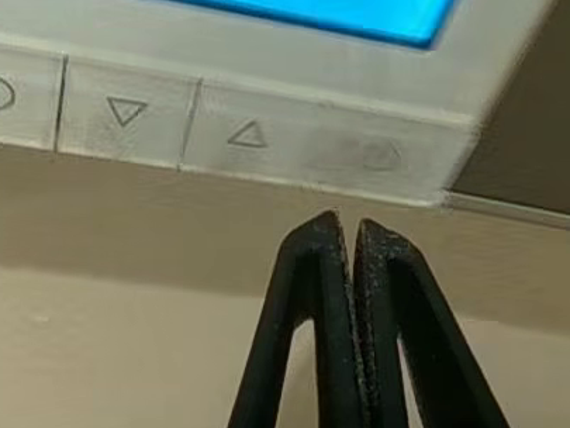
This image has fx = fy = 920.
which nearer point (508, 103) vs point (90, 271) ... Point (508, 103)
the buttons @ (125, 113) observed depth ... 11.4cm
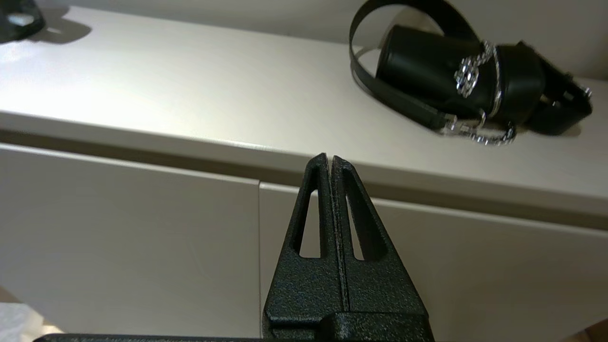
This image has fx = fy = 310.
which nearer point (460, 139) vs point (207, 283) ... Point (460, 139)
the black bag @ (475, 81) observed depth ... 33.6cm
